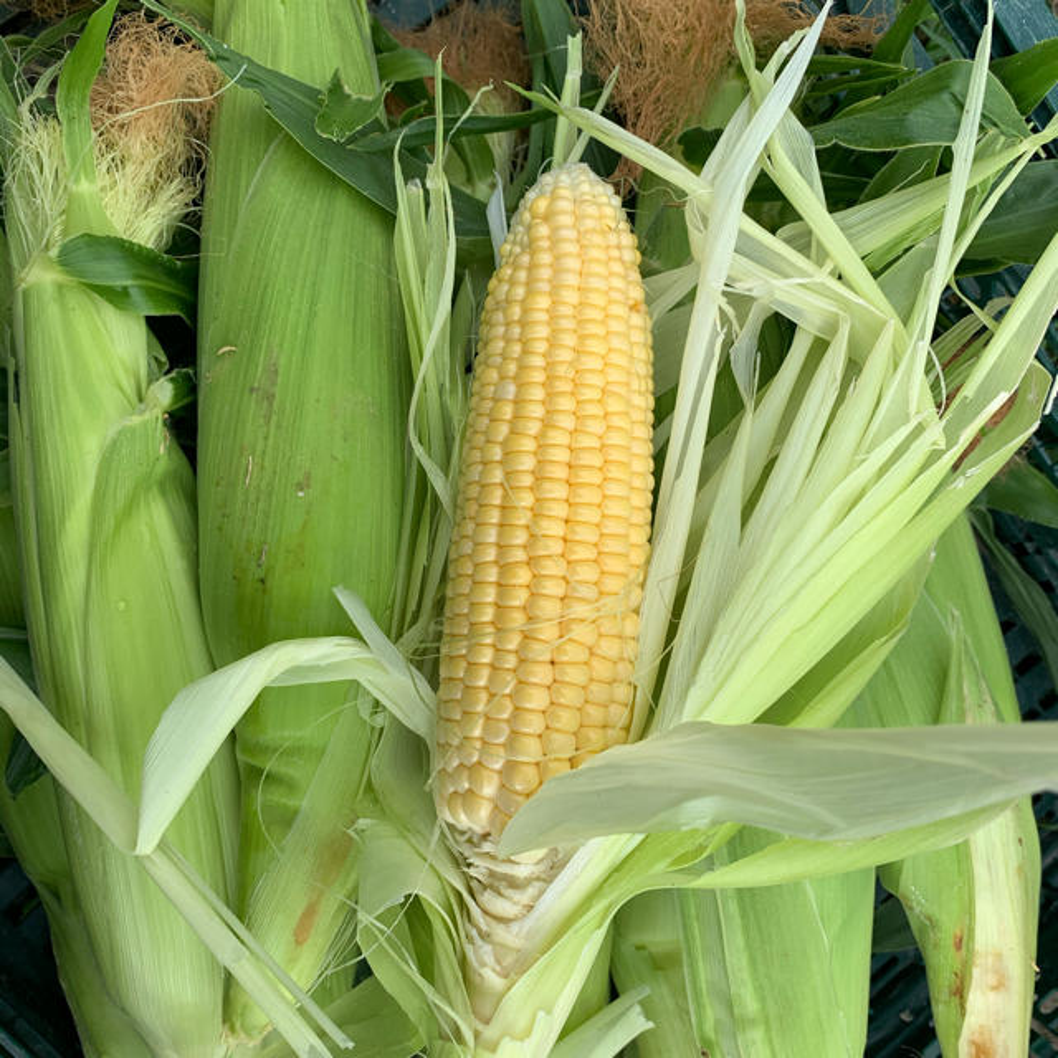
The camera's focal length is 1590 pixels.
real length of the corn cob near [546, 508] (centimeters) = 18
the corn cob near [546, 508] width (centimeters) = 5
